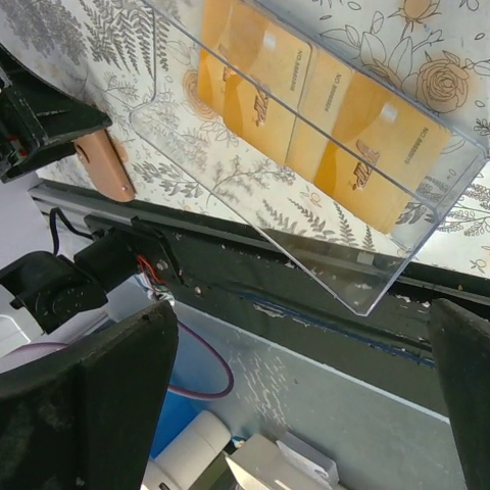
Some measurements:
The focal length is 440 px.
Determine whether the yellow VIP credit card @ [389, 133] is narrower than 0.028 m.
no
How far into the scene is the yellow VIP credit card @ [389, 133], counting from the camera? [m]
0.238 m
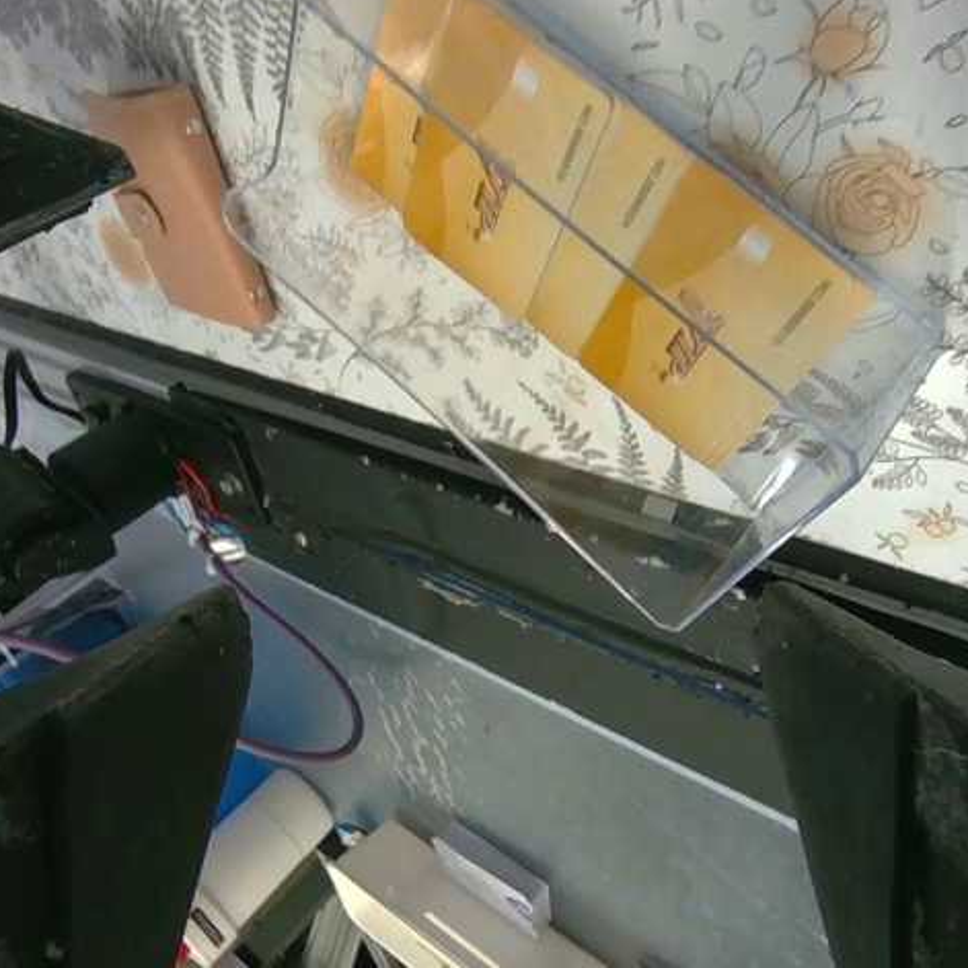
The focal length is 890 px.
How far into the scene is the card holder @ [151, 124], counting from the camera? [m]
0.368 m
